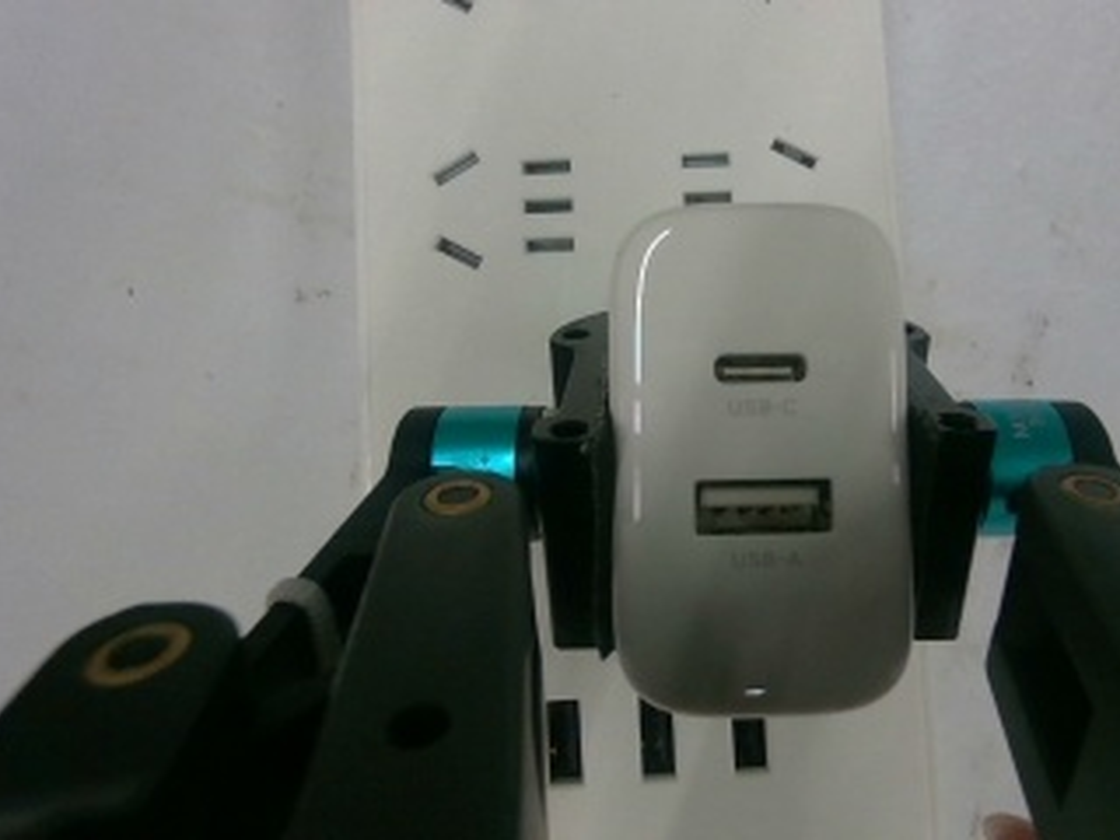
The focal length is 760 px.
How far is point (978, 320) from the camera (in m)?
0.150
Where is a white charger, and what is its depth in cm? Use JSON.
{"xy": [757, 323], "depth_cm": 8.8}
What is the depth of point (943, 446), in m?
0.083
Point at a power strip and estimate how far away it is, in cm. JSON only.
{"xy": [561, 117], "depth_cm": 12.0}
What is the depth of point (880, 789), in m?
0.114
